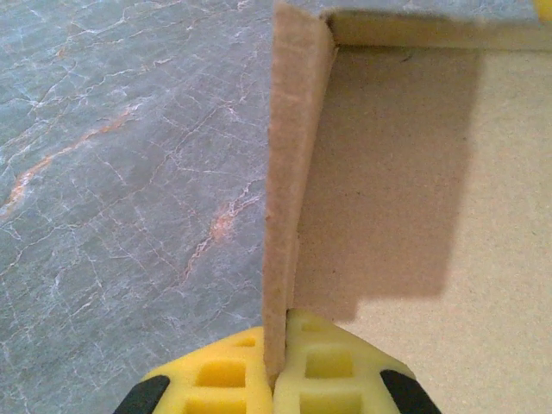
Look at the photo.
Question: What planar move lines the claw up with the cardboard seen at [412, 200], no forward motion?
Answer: right 62 millimeters; up 8 millimeters

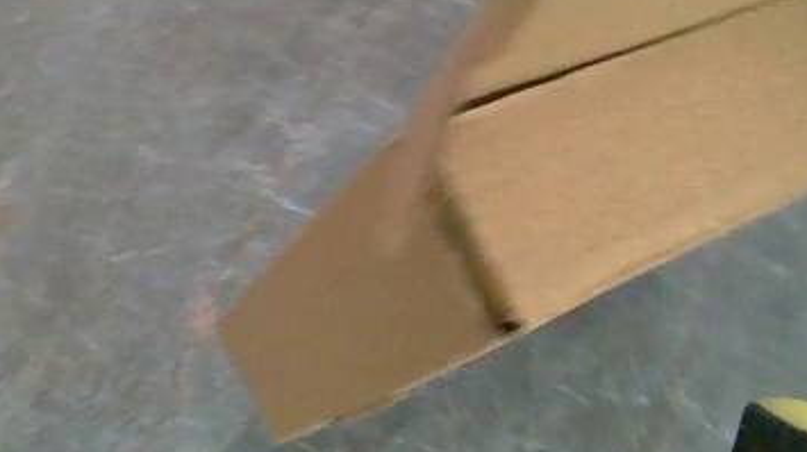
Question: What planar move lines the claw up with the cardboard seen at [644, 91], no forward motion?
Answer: right 70 millimeters; up 1 millimeter

